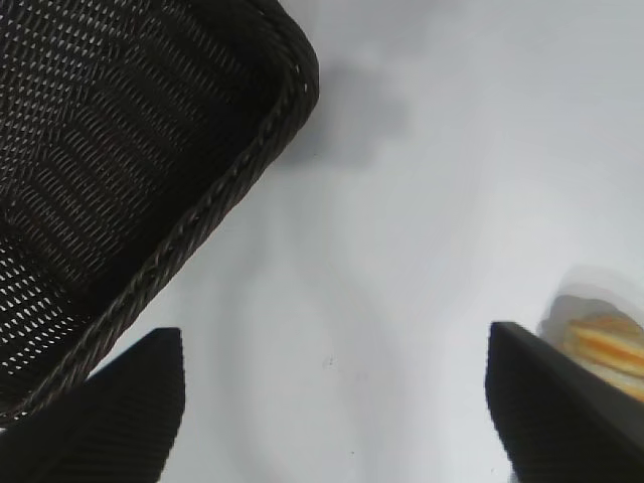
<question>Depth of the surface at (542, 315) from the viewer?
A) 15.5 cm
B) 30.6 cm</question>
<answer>B)</answer>
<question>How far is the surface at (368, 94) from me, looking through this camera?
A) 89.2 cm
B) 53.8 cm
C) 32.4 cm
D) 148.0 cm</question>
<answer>C)</answer>
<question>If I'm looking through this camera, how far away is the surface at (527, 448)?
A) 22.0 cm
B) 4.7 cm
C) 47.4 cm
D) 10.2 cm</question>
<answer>D)</answer>
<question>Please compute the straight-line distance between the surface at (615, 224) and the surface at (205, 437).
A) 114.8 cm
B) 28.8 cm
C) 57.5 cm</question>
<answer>B)</answer>
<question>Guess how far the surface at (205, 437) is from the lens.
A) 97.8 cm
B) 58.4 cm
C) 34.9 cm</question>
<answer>C)</answer>
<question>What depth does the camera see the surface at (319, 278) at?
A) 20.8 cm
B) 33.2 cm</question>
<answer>B)</answer>
